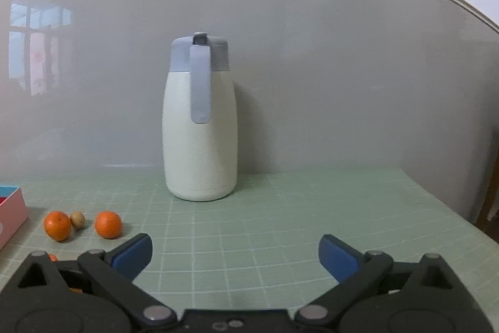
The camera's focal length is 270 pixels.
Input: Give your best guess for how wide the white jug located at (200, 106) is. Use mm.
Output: 118 millimeters
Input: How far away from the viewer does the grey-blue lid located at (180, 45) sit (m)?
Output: 0.356 meters
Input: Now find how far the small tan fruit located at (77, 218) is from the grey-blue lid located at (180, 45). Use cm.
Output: 29.5 centimeters
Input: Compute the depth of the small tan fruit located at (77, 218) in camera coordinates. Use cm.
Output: 32.9 centimeters
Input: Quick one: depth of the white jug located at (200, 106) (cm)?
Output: 33.2 centimeters
